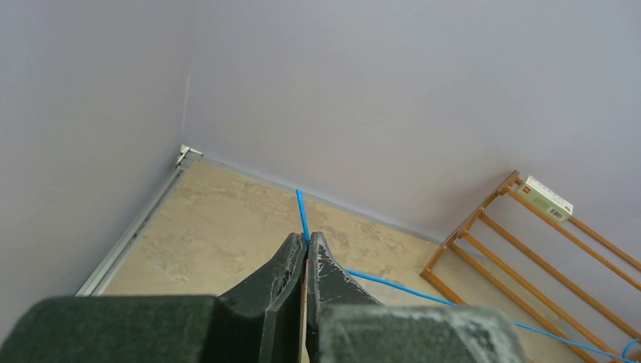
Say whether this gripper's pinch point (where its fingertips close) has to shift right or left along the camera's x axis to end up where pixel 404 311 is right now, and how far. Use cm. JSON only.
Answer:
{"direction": "right", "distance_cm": 1.6}

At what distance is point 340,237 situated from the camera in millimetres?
836

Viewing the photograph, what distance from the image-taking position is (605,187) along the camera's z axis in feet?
2.62

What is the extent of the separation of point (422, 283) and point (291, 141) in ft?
1.62

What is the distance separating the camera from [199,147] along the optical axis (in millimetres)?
870

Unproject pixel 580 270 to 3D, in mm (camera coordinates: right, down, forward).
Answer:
(642, 216, 810)

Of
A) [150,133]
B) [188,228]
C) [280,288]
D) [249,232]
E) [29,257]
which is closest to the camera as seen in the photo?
[280,288]

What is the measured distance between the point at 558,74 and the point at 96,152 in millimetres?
850

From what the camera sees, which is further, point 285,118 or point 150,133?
point 285,118

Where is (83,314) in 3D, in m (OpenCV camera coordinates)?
(-0.024, 0.013, 0.032)

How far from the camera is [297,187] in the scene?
2.984 ft

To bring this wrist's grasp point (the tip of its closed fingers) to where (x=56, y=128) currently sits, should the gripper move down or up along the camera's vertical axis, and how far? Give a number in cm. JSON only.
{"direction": "up", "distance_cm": 9.2}

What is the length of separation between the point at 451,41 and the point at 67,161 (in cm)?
67.4

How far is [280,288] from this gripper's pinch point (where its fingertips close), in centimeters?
6.6

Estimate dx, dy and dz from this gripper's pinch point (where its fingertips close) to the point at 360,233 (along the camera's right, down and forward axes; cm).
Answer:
(10.1, 10.6, 72.7)

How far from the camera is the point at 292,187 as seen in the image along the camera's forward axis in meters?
0.90

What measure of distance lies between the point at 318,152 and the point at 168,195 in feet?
1.21

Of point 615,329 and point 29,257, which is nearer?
point 29,257

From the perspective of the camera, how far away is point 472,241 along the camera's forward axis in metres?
0.77

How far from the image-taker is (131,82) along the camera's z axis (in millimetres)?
514

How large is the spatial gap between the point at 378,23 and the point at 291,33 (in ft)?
0.57

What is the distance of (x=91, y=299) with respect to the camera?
0.110 ft

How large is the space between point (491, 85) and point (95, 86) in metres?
0.71

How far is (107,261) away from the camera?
601 millimetres

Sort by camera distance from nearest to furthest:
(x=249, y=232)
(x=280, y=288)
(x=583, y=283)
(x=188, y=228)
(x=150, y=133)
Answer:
(x=280, y=288) → (x=150, y=133) → (x=188, y=228) → (x=249, y=232) → (x=583, y=283)

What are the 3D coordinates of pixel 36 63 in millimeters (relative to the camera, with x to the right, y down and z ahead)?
(-293, -123, 326)

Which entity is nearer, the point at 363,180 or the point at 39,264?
the point at 39,264
